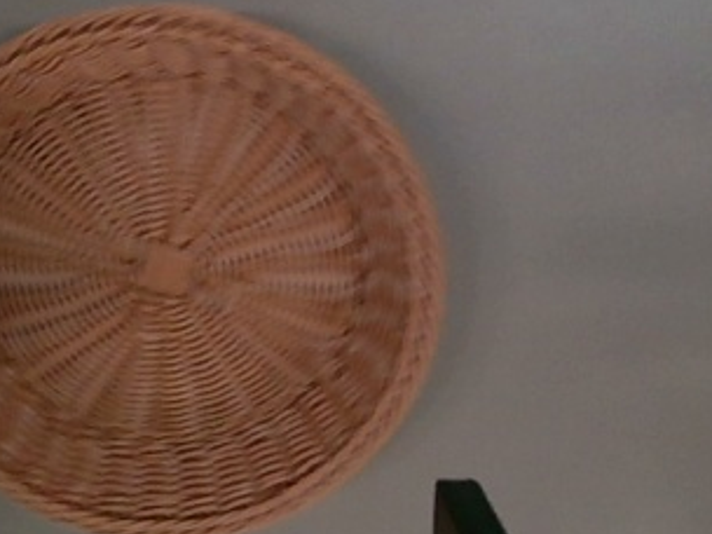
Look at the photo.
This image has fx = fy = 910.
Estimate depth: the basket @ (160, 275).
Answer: Around 50.7 centimeters
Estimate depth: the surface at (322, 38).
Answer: Around 49.0 centimeters
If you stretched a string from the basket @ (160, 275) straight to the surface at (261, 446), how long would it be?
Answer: Around 11.6 centimeters
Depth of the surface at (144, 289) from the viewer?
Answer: Around 50.9 centimeters
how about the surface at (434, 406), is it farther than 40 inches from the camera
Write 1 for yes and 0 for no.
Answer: 0
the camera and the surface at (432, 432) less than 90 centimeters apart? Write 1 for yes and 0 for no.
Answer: 1
